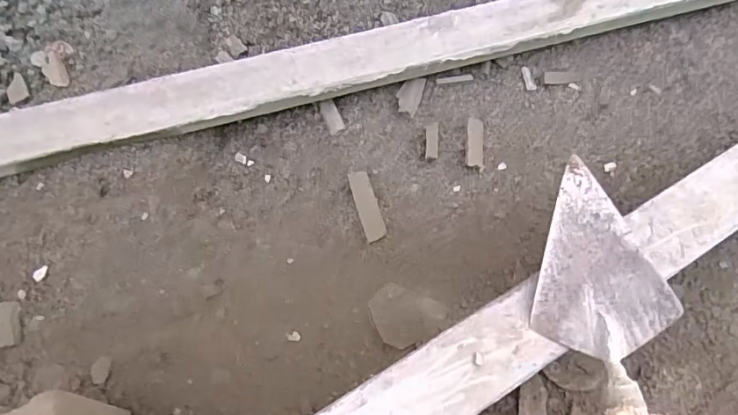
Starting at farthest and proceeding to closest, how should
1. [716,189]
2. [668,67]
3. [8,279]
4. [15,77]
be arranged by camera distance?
[668,67] → [15,77] → [8,279] → [716,189]

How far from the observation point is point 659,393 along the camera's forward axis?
0.681 m

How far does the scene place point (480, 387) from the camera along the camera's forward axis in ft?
1.600

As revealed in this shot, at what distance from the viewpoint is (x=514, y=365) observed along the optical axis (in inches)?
19.68

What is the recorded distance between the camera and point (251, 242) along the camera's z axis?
767mm

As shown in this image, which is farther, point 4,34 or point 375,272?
point 4,34

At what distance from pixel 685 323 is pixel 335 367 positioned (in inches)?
18.85

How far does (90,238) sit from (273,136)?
301 millimetres

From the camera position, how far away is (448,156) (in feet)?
2.705

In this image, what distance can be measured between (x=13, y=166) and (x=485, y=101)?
70.9 cm

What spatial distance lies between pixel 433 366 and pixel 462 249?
0.286m

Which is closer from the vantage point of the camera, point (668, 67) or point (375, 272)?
point (375, 272)

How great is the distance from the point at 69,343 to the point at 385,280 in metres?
0.425

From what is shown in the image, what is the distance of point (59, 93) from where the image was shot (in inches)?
31.85

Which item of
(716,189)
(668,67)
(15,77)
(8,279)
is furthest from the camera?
(668,67)

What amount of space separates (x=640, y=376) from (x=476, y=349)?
32.4 cm

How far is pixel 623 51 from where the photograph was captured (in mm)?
924

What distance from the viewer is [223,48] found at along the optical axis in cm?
88.1

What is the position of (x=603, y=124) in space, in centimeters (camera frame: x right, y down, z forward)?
(38.1, -13.5, 86.4)

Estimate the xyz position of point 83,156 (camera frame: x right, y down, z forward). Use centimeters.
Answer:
(-41.3, -7.3, 76.9)

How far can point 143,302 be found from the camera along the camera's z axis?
2.324ft

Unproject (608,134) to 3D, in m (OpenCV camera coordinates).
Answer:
(0.385, -0.117, 0.854)
